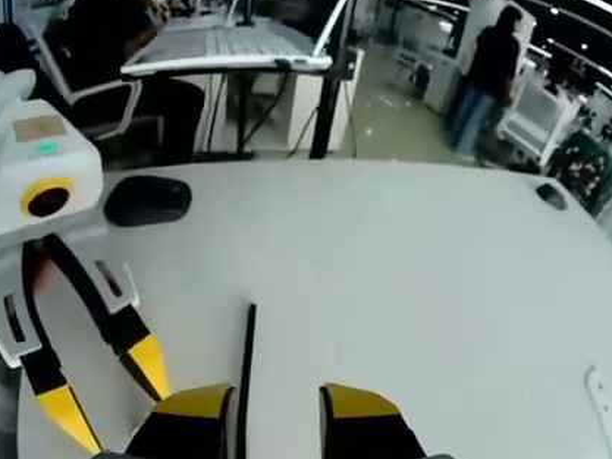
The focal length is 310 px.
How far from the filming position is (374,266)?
0.317 metres

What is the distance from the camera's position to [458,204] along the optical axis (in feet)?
1.489

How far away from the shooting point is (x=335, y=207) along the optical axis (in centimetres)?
37.8

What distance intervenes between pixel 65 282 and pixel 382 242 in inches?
13.19

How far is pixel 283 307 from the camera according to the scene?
0.259 m

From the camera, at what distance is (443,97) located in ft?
10.872

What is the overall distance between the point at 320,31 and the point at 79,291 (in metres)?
0.378

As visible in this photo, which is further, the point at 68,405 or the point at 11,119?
the point at 68,405

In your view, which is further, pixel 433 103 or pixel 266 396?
pixel 433 103

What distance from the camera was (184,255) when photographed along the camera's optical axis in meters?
0.278

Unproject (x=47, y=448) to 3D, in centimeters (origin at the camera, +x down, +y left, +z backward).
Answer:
(15.5, 17.4, -11.7)

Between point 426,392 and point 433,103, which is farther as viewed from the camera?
point 433,103

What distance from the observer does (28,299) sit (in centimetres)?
11.4

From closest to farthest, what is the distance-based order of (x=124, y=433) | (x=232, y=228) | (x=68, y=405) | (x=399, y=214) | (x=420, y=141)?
(x=68, y=405), (x=124, y=433), (x=232, y=228), (x=399, y=214), (x=420, y=141)

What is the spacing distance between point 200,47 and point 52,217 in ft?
1.141

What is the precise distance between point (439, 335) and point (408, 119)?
10.870 ft

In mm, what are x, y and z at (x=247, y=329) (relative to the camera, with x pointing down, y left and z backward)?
(79, 45, -234)

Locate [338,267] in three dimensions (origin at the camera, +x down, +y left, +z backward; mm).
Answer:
(38, -32, -307)

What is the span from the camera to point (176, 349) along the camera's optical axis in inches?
8.21

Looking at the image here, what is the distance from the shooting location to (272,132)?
2.072 meters

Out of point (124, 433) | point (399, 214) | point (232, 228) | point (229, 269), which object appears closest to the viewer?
point (124, 433)

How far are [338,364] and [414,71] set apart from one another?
4548 mm

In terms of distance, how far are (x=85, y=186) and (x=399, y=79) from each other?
15.452ft
